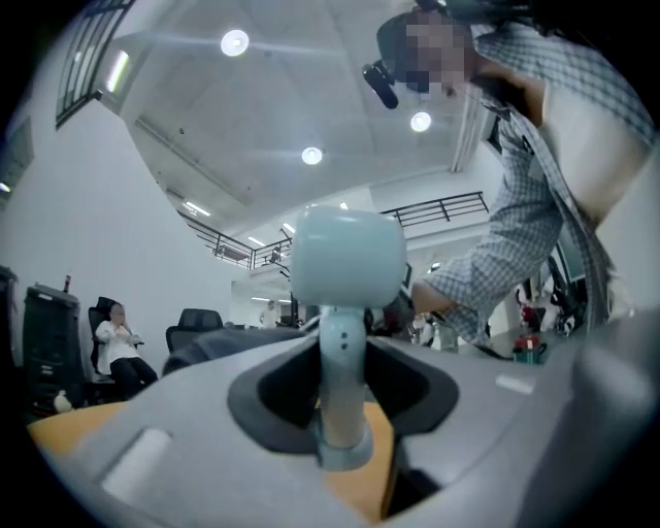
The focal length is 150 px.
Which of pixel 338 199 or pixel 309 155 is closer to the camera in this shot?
pixel 309 155

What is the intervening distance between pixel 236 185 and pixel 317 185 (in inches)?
103.86

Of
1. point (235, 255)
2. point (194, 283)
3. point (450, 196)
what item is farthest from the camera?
point (235, 255)

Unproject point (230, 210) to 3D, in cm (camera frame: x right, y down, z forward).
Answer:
(-390.8, -198.4, 504.9)

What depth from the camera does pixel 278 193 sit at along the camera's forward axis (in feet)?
15.678

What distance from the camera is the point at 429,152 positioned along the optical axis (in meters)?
3.659

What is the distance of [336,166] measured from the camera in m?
4.215

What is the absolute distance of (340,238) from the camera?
0.092m

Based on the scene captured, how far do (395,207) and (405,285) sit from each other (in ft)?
13.688

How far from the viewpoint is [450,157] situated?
11.388ft

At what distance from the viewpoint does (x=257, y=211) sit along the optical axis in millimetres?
5035

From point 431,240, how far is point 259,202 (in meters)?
5.443

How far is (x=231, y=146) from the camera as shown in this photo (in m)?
3.123

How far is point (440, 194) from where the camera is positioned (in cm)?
348.8

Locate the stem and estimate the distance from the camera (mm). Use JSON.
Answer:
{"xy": [340, 383], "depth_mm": 97}

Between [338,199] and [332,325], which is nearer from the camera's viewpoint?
[332,325]

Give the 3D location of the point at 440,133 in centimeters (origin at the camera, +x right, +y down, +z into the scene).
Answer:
(305.5, -374.6, 315.2)

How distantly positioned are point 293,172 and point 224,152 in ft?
6.843
